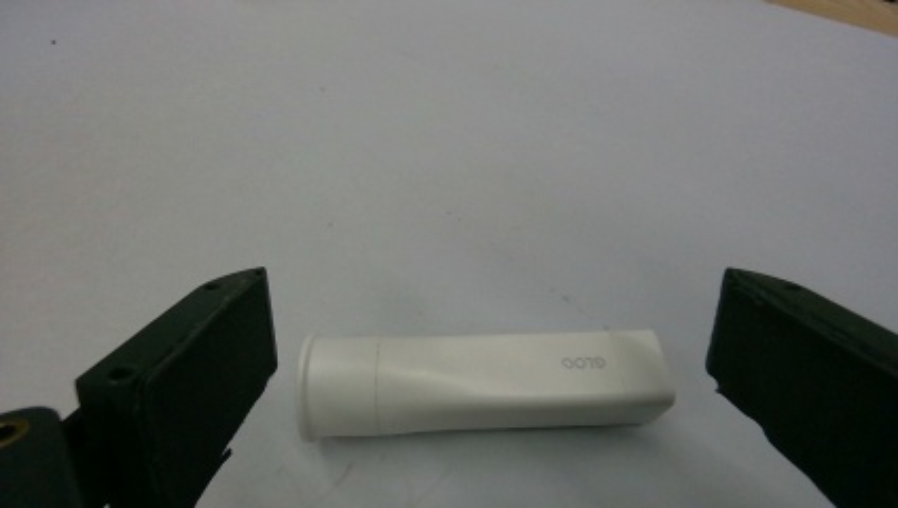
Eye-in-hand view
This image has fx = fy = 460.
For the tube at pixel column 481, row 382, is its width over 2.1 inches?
Nope

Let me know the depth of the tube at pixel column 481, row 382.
4.2 inches

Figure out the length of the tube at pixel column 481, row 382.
3.4 inches

